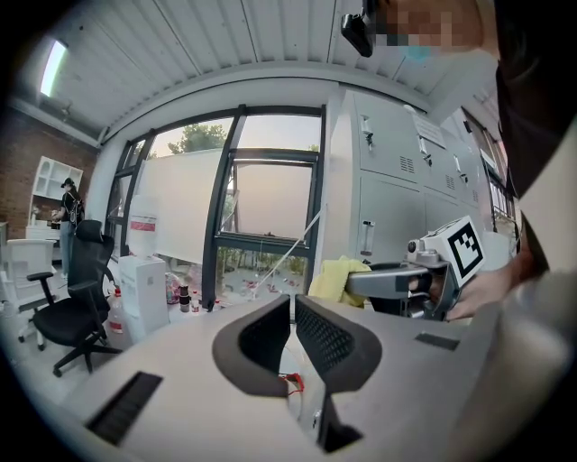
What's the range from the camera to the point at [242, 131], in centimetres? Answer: 132.1 centimetres
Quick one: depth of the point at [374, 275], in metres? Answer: 0.140 metres
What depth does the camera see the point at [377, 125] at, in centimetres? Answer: 42.4 centimetres
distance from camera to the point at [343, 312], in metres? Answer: 0.077 metres
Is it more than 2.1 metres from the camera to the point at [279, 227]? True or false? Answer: false
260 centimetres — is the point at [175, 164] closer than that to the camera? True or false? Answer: true
